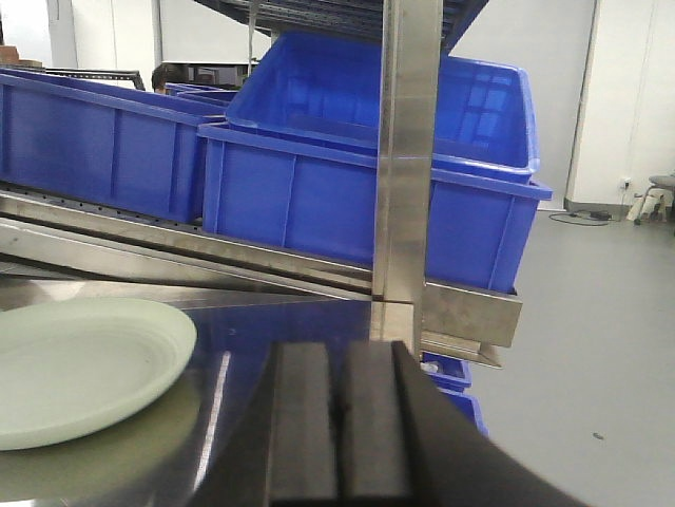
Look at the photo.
Quick one: the steel post at (406, 158) nearer the lens than the green plate at (85, 370)? Return a boolean.
Answer: false
How far is the green plate at (85, 370) away from the steel post at (406, 158)? Tell me briefly.
Answer: Around 385 mm.
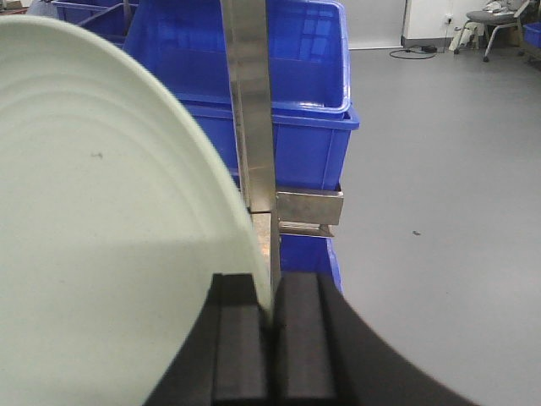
Quick one: the steel shelf post at (250, 110) nearer the lens than the green plate at (101, 229)? Return a boolean.
Answer: false
How far is the surface at (523, 376) away from the green plate at (101, 229)? Tell me briefly.
Answer: Around 1432 mm.
